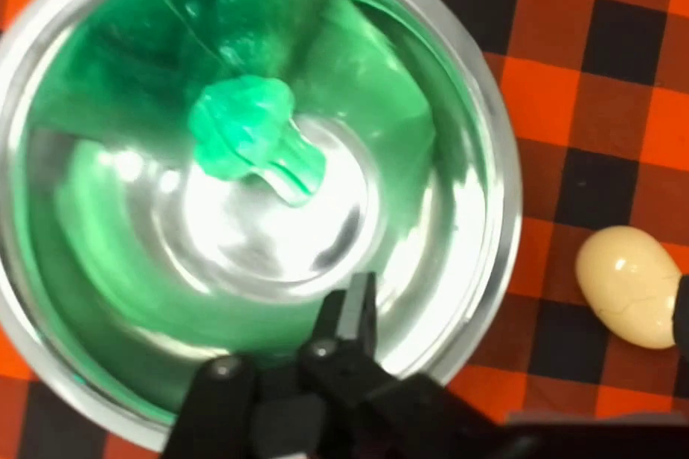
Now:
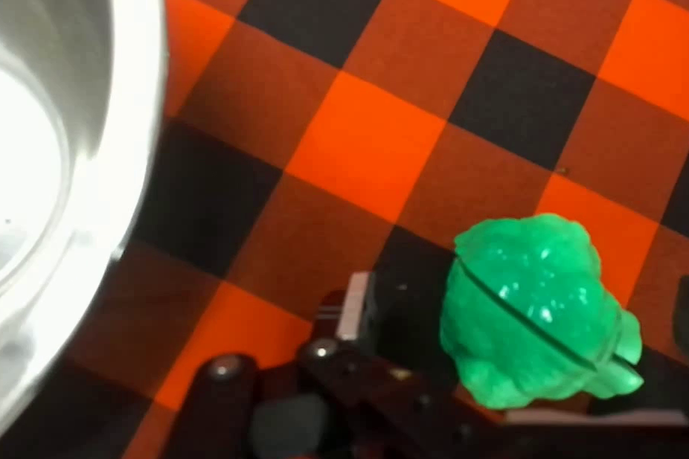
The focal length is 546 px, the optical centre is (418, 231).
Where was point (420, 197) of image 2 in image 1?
[579, 129]
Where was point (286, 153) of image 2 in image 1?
hidden
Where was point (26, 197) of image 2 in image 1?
[355, 195]
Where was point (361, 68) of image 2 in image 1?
[520, 54]
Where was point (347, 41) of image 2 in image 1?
[506, 37]
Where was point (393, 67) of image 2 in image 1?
[540, 47]
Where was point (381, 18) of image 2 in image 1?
[522, 14]
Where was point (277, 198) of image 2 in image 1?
hidden
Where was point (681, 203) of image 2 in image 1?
out of view
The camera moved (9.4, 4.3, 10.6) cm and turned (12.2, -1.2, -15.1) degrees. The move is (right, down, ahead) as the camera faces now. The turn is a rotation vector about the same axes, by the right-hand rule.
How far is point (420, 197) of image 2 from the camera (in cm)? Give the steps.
In image 1: (579, 129)
Lens distortion: small
With the camera's turn undone = (579, 129) rotated by (-12.2, 1.2, 15.1) degrees = (596, 291)
Shift in x = 596 - 420 = 176 px
Pixels from centre = 596 - 418 = 178 px
Depth = (focal length * move right - pixels from centre * move ahead) / shift = (546 * 9.4 - 178 * 10.6) / 176 = (5132.4 - 1886.8) / 176 = 3245.6 / 176 = 18.4 cm
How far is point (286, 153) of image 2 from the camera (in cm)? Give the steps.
In image 1: hidden, so can't triangulate
Depth by eye ≈ 18.4 cm
